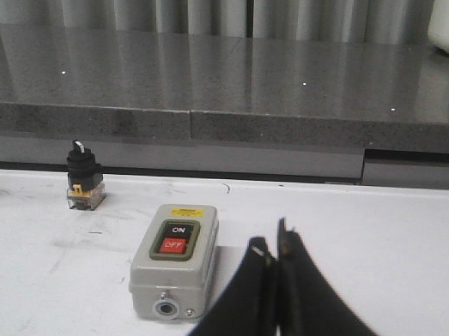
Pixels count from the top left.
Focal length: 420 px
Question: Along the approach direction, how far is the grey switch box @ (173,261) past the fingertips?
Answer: 17.6 centimeters.

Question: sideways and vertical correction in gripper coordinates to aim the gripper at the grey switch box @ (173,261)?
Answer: Left by 7.6 centimeters and down by 12.1 centimeters.

